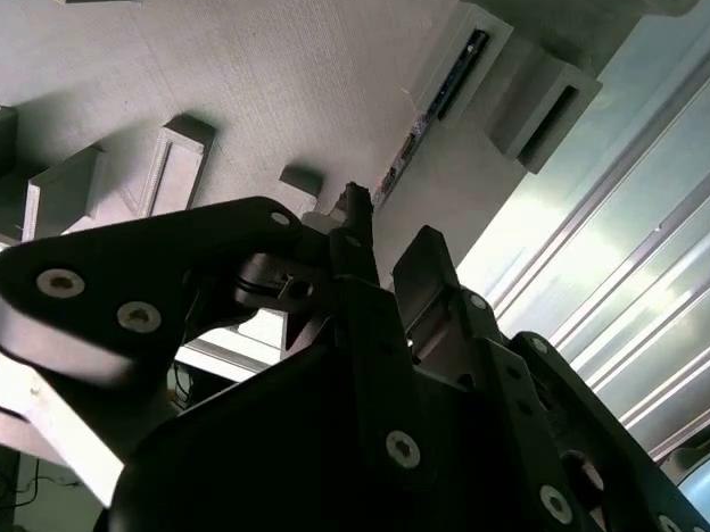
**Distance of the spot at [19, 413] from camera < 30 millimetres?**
No.

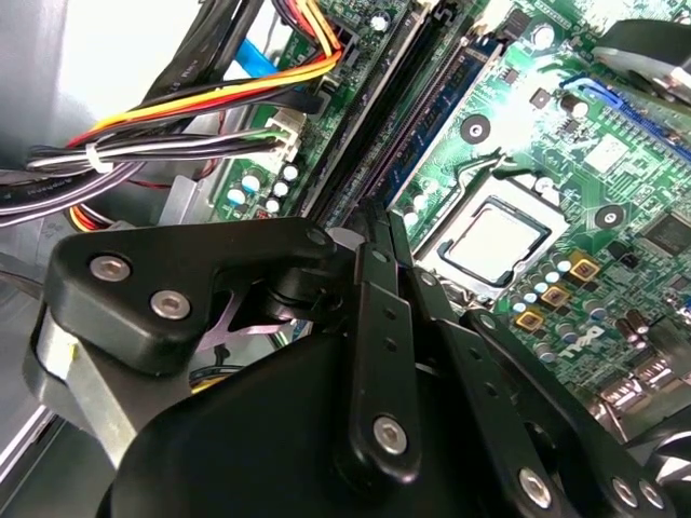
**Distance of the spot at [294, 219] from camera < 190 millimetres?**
Yes.

